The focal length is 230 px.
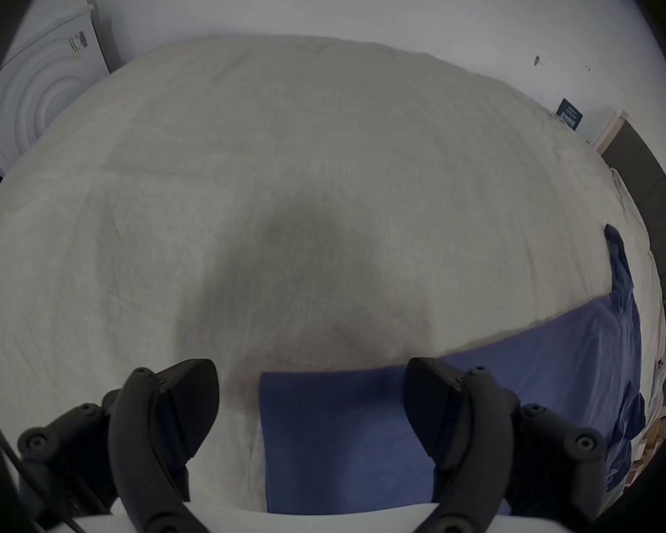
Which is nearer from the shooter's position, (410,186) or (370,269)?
(370,269)

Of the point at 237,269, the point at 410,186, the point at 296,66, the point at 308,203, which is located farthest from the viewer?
the point at 296,66

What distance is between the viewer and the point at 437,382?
8.1 centimetres

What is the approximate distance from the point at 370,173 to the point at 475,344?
14.5 cm

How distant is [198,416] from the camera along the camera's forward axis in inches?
2.79

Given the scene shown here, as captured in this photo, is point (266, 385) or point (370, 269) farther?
point (370, 269)

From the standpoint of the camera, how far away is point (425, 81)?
312 millimetres

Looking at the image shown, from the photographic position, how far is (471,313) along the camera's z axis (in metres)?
0.135

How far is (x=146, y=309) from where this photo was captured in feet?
0.353

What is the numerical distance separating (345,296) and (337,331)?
0.066 feet

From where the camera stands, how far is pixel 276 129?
18.2cm

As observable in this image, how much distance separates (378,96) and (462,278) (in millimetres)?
246

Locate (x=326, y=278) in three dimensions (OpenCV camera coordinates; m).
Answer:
(-0.004, 0.007, 0.132)

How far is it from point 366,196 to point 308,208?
44mm

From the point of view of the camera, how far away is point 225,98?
205 millimetres

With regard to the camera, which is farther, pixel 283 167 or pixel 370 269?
pixel 283 167

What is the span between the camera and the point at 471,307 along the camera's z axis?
137mm

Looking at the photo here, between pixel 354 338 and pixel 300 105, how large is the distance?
23.2 cm

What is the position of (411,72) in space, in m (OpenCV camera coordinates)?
(0.162, -0.367, 0.327)

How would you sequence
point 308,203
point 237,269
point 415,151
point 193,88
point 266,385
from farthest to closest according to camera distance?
point 193,88 → point 415,151 → point 308,203 → point 237,269 → point 266,385

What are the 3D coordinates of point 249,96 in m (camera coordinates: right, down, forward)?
(-0.094, -0.199, 0.210)

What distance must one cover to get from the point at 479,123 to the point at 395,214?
0.273 metres

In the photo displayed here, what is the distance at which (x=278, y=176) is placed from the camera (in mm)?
158
